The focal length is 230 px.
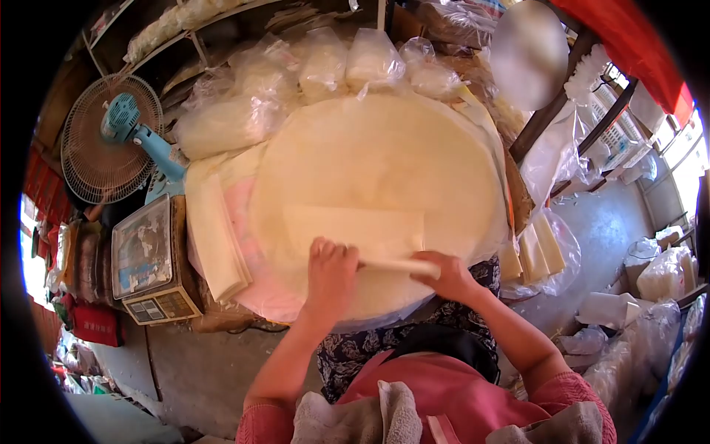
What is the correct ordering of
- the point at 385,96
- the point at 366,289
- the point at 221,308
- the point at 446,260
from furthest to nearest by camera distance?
the point at 385,96 > the point at 221,308 > the point at 366,289 > the point at 446,260

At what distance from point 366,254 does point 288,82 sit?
567 mm

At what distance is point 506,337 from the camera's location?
0.963 ft

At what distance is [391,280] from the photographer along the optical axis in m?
0.404

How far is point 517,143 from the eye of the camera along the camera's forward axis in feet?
1.577

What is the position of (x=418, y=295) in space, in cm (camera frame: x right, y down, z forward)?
(10.4, 14.3, 44.5)

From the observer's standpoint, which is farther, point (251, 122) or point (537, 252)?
point (537, 252)

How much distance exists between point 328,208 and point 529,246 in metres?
0.796

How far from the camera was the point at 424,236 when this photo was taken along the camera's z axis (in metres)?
0.456

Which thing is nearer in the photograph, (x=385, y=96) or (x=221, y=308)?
(x=221, y=308)

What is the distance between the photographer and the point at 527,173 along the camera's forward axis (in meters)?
0.440

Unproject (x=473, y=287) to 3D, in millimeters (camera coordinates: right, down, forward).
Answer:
(175, 103, 342)

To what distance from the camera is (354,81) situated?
0.598 m

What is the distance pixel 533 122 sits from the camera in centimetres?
39.2

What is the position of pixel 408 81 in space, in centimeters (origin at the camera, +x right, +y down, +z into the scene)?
(12.4, -44.1, 58.9)

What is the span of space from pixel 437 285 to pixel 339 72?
0.596 meters

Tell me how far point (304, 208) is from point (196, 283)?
35.8cm

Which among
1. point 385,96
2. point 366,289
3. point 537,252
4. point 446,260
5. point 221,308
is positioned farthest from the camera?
point 537,252

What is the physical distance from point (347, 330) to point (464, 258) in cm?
30.4

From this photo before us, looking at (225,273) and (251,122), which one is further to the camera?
(251,122)

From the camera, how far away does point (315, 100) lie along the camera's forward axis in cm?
59.7

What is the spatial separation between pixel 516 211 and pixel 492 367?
37.1cm

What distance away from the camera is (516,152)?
0.493m
